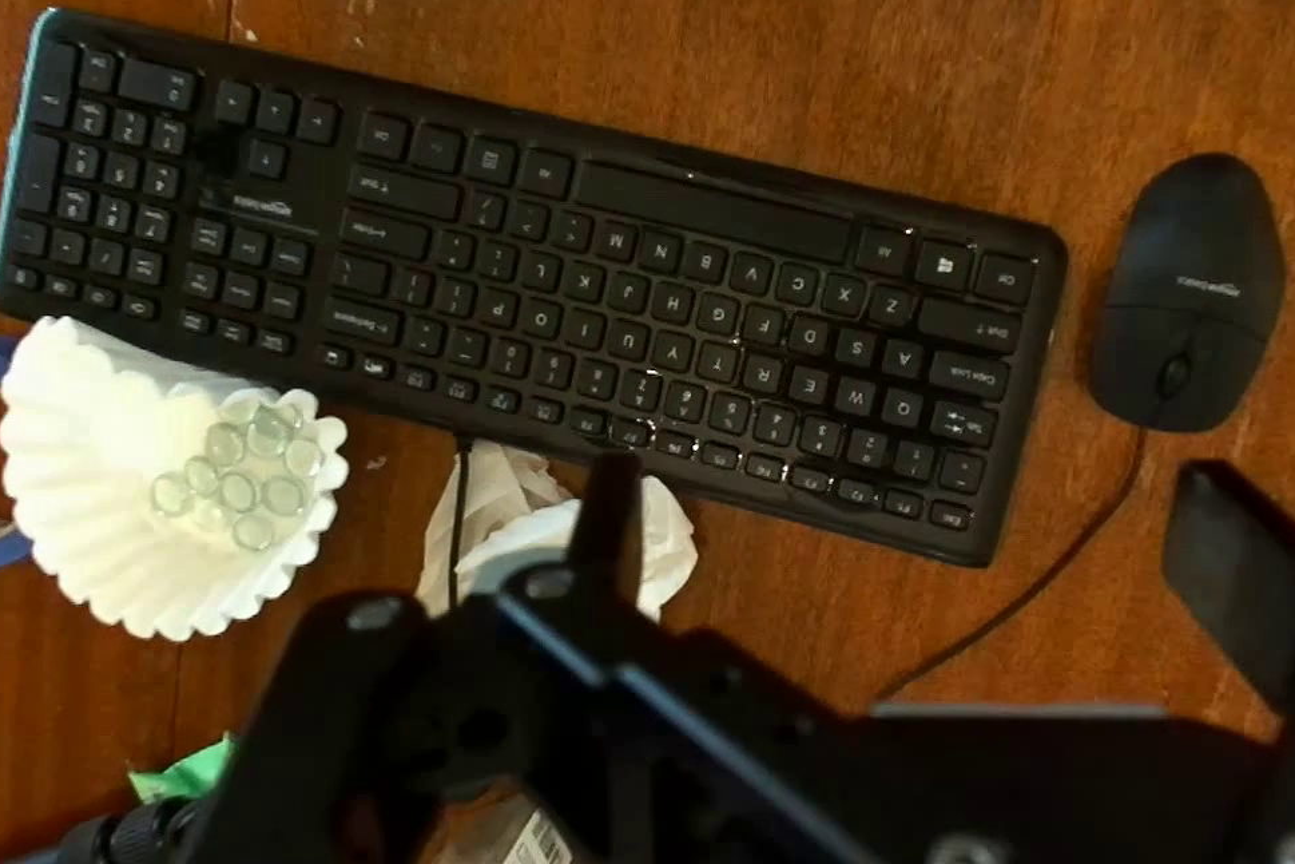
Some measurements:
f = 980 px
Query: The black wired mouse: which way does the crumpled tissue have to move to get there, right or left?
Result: right
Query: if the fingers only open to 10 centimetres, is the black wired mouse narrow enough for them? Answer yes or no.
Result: yes
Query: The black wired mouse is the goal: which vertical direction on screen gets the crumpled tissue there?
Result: up
